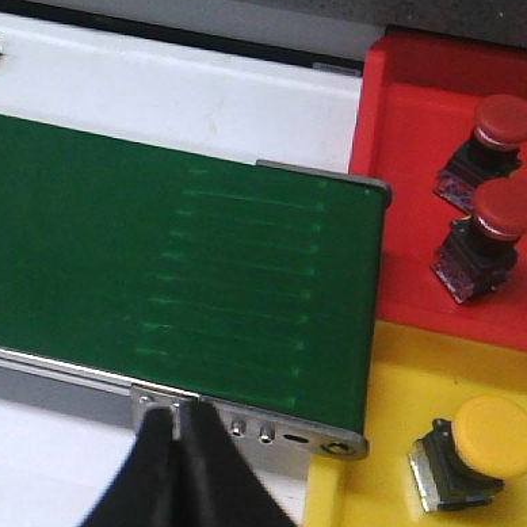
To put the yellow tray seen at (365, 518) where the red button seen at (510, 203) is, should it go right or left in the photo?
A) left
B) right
B
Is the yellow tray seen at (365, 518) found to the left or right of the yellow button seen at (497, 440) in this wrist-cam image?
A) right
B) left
B
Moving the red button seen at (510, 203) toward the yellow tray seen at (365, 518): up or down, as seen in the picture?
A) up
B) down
B
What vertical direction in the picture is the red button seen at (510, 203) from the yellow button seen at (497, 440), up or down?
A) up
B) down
A
